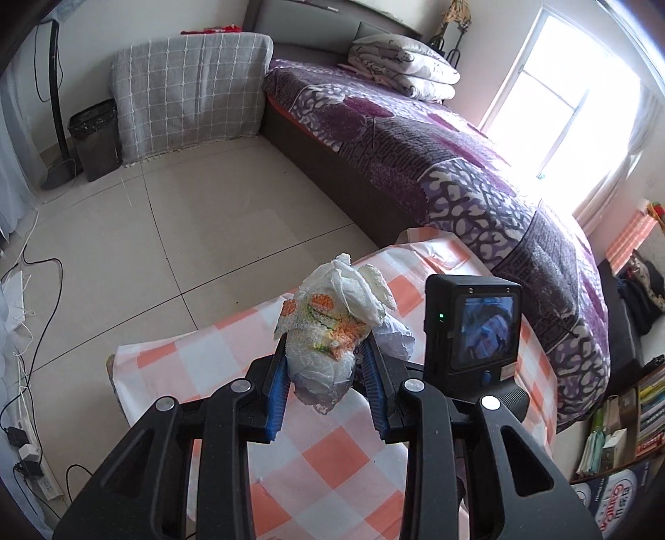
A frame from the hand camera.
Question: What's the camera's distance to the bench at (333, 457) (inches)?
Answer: 8.8 inches

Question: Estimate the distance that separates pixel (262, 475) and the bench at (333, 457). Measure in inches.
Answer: 3.1 inches

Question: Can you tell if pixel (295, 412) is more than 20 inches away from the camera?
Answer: nope

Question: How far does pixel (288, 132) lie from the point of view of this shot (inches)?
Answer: 36.2 inches

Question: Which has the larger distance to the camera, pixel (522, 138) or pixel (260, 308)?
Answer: pixel (522, 138)

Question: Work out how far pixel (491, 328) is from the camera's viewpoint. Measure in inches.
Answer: 5.5 inches

